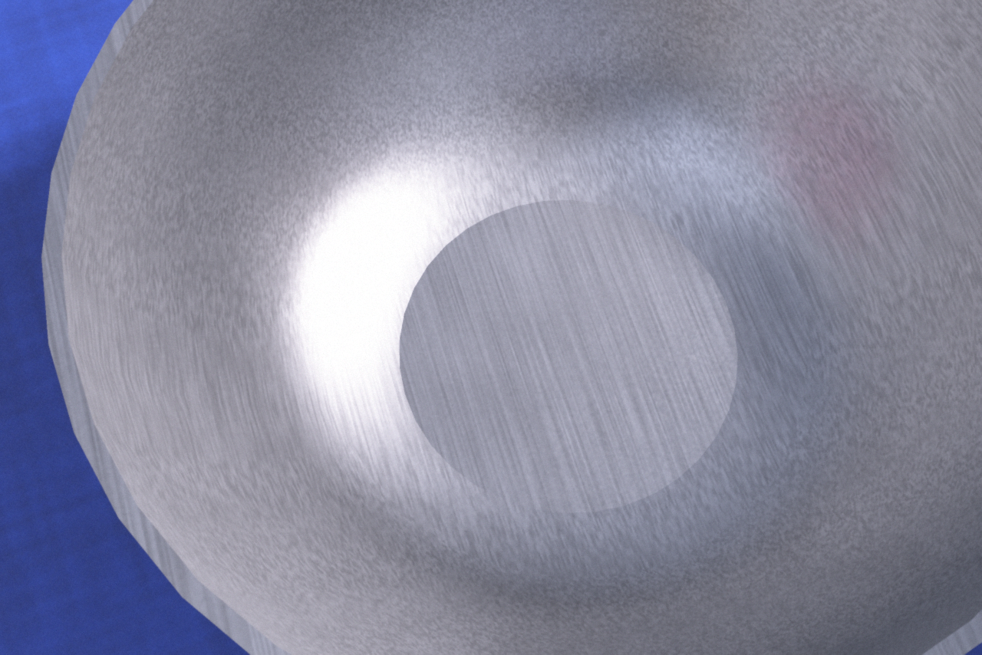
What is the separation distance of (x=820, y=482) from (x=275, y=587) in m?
0.101

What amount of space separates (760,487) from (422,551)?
0.213 feet

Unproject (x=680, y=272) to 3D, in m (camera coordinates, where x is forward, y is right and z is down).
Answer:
(0.258, 0.039, -0.011)

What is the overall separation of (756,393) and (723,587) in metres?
0.043

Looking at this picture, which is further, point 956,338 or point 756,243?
point 756,243

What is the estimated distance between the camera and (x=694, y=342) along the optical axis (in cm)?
25.2

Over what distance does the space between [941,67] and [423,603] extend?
0.134 metres

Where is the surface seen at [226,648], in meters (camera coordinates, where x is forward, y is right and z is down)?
(0.232, -0.049, 0.059)

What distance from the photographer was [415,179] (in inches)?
10.32

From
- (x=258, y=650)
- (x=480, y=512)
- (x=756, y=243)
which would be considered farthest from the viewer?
(x=756, y=243)

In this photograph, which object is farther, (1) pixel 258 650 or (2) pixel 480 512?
(2) pixel 480 512

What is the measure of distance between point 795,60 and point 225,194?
115 millimetres

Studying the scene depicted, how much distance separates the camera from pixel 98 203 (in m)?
0.206

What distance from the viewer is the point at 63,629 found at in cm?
23.3

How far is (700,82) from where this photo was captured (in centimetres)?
25.9

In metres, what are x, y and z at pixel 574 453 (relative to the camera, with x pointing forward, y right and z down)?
(0.243, 0.016, 0.024)

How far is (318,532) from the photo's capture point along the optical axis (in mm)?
219

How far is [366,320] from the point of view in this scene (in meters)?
0.252

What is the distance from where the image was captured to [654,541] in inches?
9.20

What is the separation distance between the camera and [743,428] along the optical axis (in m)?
0.244

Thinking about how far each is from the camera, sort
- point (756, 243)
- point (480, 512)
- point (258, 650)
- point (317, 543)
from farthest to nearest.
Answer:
point (756, 243) > point (480, 512) > point (317, 543) > point (258, 650)

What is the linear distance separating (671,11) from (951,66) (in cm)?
5.7
